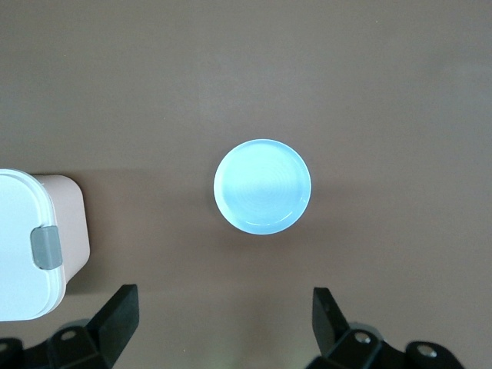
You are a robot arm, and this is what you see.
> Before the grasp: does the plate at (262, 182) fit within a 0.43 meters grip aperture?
yes
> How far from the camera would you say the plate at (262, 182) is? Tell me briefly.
Roughly 0.581 meters from the viewpoint.
